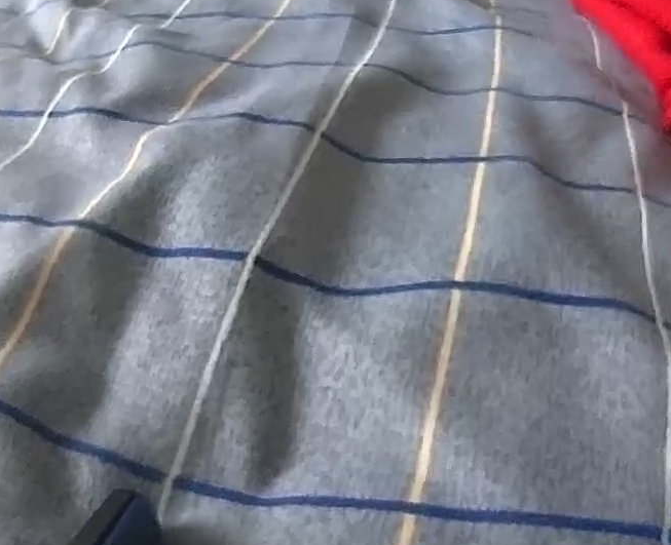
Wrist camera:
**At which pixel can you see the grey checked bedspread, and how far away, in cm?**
(324,257), 14.1 cm

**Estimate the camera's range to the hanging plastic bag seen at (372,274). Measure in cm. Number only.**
Hanging plastic bag not found

